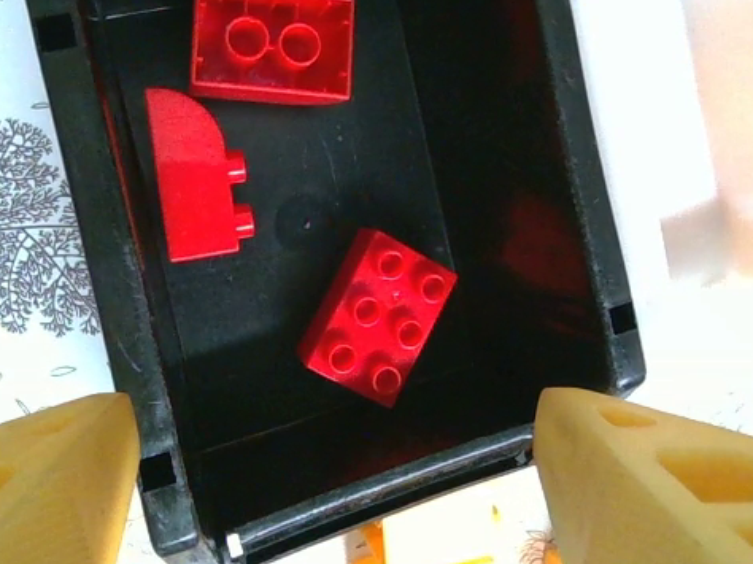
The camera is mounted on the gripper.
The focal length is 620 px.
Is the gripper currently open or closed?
It is open.
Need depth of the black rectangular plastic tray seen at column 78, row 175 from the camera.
4.8 in.
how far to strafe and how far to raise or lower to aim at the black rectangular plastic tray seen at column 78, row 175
2.0 in left / 0.8 in up.
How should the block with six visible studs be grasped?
It should be gripped firmly by two opposite flat sides, with the fingers turned to match its angle.
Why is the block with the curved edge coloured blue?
The block with the curved edge is red, not blue.
